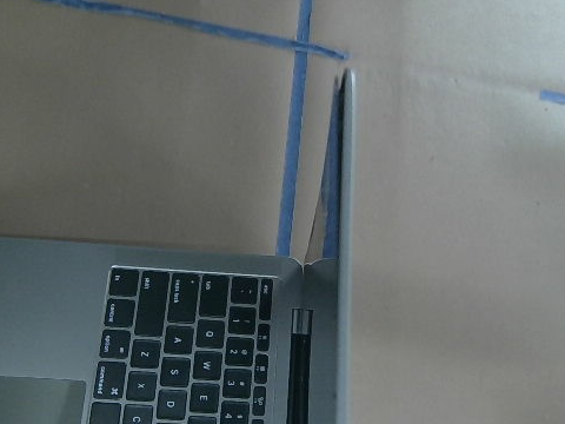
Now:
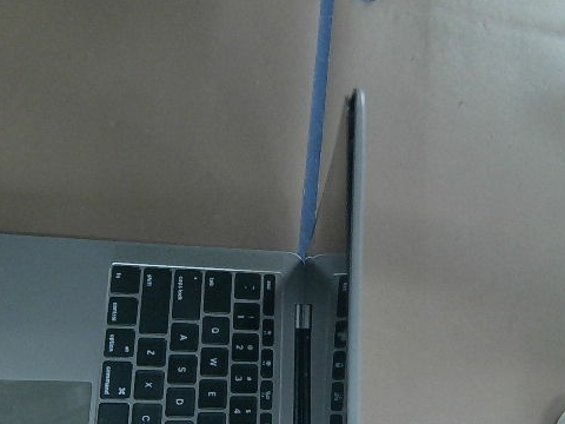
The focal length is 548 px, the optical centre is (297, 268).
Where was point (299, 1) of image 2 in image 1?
[274, 60]
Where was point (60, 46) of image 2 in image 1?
[37, 108]
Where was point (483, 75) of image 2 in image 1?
[454, 131]
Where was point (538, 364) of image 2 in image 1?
[508, 419]
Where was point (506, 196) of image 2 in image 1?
[477, 250]
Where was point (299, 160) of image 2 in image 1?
[272, 218]
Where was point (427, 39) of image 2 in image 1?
[400, 96]
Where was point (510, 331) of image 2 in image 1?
[480, 386]
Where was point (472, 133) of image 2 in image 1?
[443, 188]
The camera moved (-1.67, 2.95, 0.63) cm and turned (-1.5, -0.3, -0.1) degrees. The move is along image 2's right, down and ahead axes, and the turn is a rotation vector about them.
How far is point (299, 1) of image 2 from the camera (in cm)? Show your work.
In image 1: (274, 60)
Lens distortion: small
With the camera's turn undone = (274, 60) rotated by (1.5, 0.3, 0.1) degrees = (277, 43)
Disparity in y = 43 − 1 = 42 px
Pixels from centre = 43 − 268 = -225 px
Depth = (focal length × move down − pixels from centre × move ahead) ÷ disparity = (548 × 2.95 − (-225) × 0.63) ÷ 42 = (1616.6 − (-141.75)) ÷ 42 = 1758.35 ÷ 42 = 41.9 cm
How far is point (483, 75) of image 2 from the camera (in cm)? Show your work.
In image 1: (454, 131)
Lens distortion: small
With the camera's turn undone = (454, 131) rotated by (1.5, 0.3, 0.1) degrees = (458, 116)
Disparity in y = 116 − 75 = 41 px
Pixels from centre = 116 − 268 = -152 px
Depth = (focal length × move down − pixels from centre × move ahead) ÷ disparity = (548 × 2.95 − (-152) × 0.63) ÷ 41 = (1616.6 − (-95.76)) ÷ 41 = 1712.36 ÷ 41 = 41.8 cm
